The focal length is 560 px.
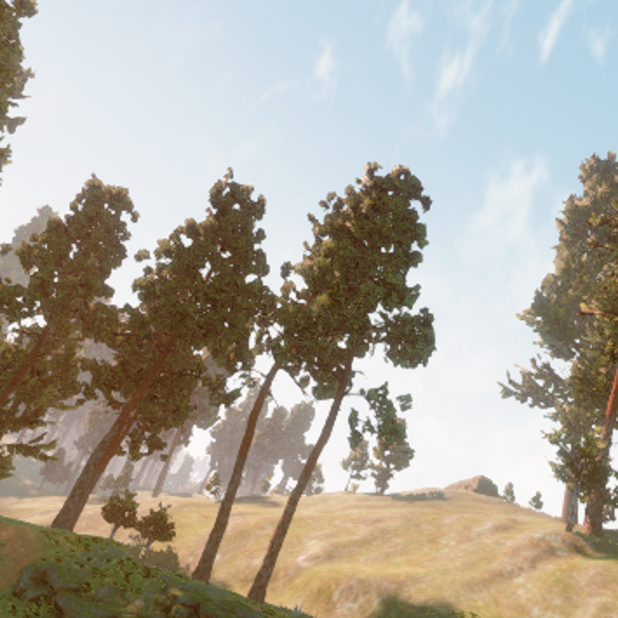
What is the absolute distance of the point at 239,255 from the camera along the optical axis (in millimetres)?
46367

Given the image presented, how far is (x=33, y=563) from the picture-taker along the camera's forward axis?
3034 cm

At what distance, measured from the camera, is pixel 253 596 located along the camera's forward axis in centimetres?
3640

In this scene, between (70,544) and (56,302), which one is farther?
(56,302)

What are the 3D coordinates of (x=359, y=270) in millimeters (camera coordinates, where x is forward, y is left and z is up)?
(43641, -4128, 2808)

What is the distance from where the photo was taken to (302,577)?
138ft

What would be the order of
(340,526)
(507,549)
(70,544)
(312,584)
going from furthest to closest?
(340,526) > (507,549) > (312,584) > (70,544)

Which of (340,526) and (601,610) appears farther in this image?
(340,526)

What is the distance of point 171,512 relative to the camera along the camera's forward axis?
57.2 metres

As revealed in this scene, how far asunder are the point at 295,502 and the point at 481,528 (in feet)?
71.0

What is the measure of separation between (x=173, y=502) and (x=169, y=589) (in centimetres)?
3283

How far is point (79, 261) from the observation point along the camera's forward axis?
50539mm

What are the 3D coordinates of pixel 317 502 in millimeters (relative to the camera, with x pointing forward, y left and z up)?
(69120, -1341, -24721)

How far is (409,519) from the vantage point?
5371 centimetres

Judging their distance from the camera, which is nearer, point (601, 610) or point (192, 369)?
point (601, 610)

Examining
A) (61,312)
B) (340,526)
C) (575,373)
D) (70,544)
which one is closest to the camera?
(70,544)

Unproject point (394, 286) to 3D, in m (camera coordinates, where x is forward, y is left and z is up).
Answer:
(40.66, -6.41, 1.49)

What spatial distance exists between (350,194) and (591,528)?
39.1 meters

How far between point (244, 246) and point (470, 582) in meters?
30.8

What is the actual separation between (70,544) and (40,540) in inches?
65.7

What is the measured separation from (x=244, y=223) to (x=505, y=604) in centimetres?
3410

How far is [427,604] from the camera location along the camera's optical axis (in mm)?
35113

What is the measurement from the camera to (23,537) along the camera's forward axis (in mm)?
32887
